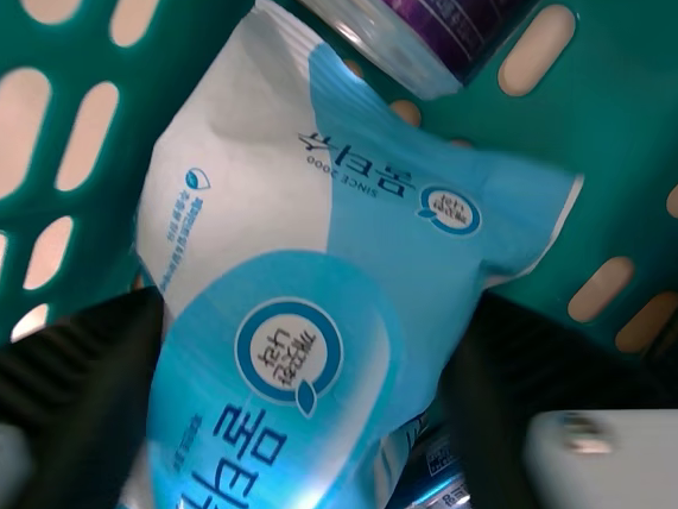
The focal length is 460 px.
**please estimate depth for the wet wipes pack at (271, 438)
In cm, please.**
about 8.9 centimeters

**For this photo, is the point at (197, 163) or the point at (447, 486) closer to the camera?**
the point at (197, 163)

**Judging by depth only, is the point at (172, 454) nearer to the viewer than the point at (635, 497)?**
no

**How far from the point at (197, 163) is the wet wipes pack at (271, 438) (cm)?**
about 5.7 centimeters

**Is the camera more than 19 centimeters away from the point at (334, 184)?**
no

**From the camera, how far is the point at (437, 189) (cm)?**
about 9.7 centimeters

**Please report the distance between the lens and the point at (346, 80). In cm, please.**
about 10.1 centimeters

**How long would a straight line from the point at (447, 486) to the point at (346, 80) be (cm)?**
about 10.9 centimeters

